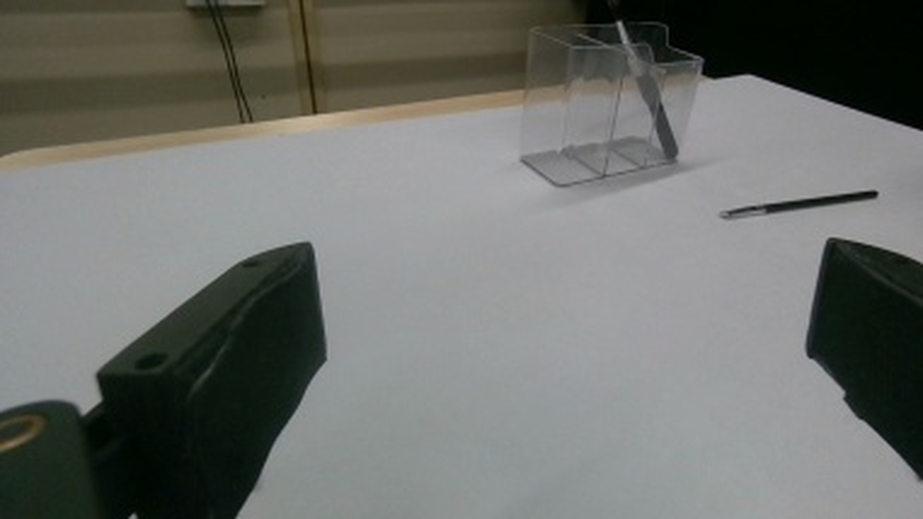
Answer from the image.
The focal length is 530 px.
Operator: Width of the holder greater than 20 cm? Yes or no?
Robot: No.
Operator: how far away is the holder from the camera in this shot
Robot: 35.9 cm.
